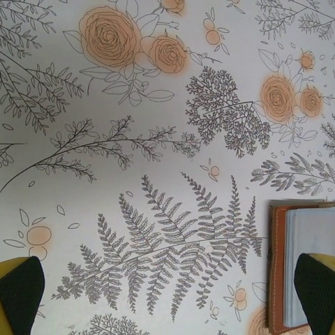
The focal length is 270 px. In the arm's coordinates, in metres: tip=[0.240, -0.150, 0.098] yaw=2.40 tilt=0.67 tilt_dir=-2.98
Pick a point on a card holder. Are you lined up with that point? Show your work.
Card holder: pixel (278, 273)
Spot straight below the gripper: (108, 230)
Offset right in the picture ≈ 0.135 m
Offset up in the picture ≈ -0.044 m
Picture right, in the arm's axes = (cos(yaw), sin(yaw)) = (cos(2.40), sin(2.40)) = (-0.737, 0.675)
Picture up, in the arm's axes = (-sin(yaw), cos(yaw)) = (-0.675, -0.737)
Move = offset right × picture right + offset up × picture up = 0.135 × (-0.737, 0.675) + (-0.044) × (-0.675, -0.737) = (-0.070, 0.124) m
New position = tip + move = (0.240, -0.150) + (-0.070, 0.124) = (0.170, -0.026) m
Length of the move = √((-0.070)² + 0.124²) = 0.142 m
Lined up (within 0.02 m)? 0.142 ≥ 0.02, so no
